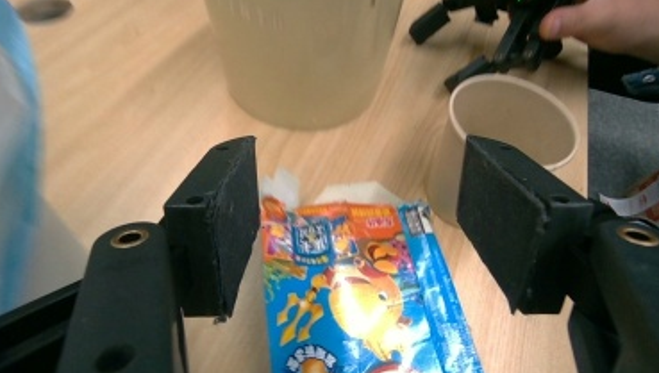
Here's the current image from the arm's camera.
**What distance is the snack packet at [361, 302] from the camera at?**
21 cm

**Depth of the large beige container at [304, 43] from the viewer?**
24 cm

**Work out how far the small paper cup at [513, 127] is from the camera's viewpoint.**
25 cm

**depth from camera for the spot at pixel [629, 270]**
6 cm

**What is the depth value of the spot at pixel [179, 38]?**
36 cm

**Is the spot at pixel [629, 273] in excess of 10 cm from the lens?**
no

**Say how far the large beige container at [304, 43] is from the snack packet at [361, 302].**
16 cm

